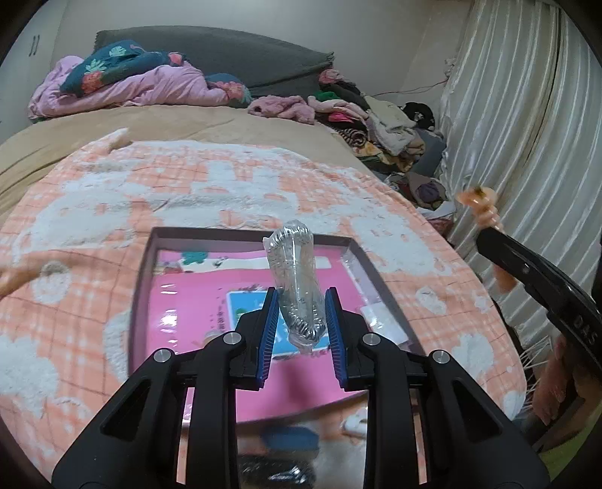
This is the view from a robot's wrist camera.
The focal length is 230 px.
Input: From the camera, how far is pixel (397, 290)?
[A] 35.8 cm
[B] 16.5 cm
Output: A
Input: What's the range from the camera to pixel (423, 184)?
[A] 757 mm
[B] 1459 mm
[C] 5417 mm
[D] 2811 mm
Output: B
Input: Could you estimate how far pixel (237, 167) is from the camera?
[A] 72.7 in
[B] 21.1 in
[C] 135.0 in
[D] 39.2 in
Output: B
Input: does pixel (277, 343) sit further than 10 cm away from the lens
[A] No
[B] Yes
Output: B
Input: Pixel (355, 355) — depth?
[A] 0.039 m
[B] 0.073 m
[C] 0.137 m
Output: B
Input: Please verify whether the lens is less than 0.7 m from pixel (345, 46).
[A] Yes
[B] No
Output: B
